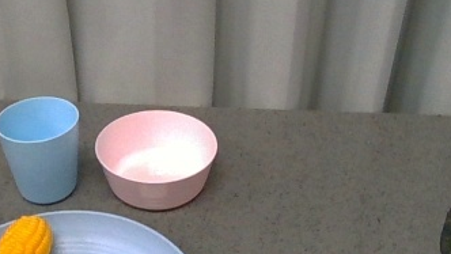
[request] The corn — how far ahead of the fingertips along the approach axis?
[reply] ~9.1 inches
[request] Which way, up or down in its own camera frame, should the end effector shift to point directly at the corn?
[reply] down
[request] how much to nudge the hand left or right for the corn
[reply] 4.6 inches left
